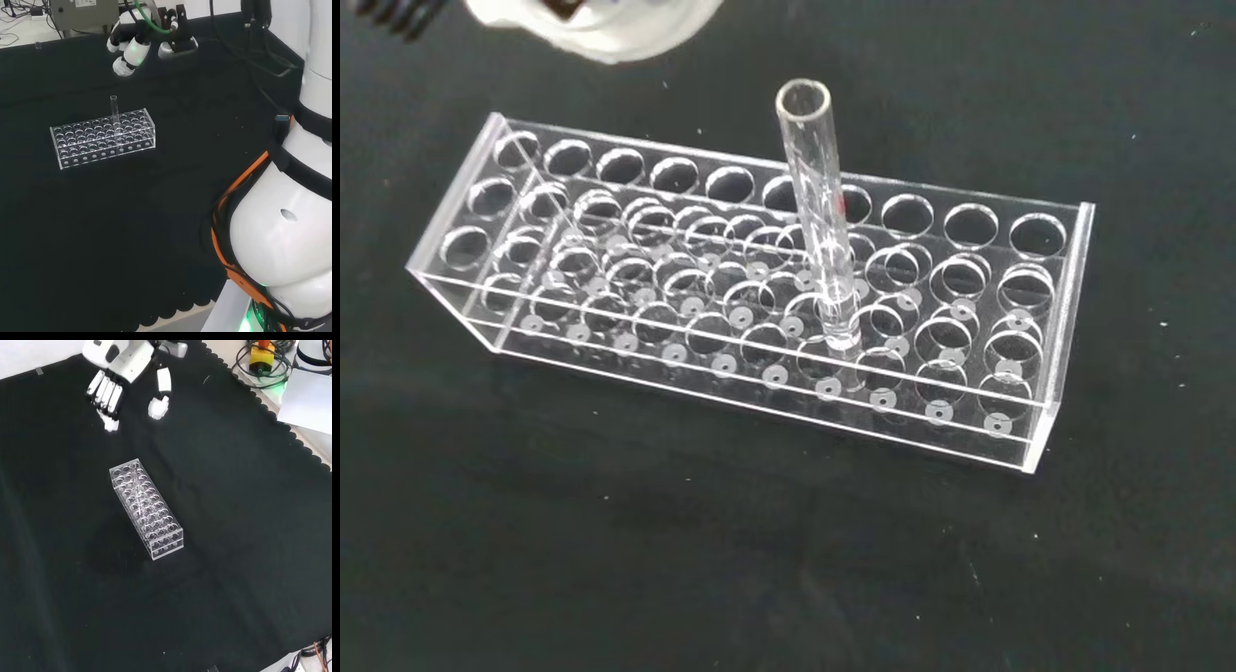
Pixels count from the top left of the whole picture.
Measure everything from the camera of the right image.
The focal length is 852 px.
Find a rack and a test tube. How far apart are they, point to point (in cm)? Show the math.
Rack: pixel (760, 301), depth ≈ 38.5 cm
Test tube: pixel (815, 210), depth ≈ 28.4 cm
Difference across the image ≈ 3.4 cm
Depth difference = 38.5 - 28.4 = 10.1 cm
Distance = √(difference across the image² + depth difference²) = √(3.4² + 10.1²) = 10.7 cm
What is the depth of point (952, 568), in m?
0.33
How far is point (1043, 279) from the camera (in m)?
0.37
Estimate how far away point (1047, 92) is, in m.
0.42
